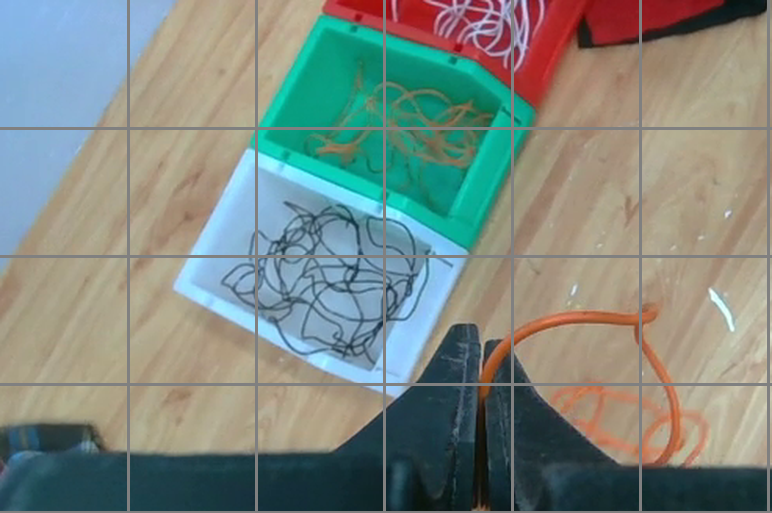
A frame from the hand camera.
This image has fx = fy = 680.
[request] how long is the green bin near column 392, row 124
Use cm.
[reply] 18 cm
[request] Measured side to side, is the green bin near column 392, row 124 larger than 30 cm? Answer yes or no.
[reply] no
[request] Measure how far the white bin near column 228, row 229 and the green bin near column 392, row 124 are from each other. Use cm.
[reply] 15 cm
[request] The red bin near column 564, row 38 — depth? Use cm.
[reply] 53 cm
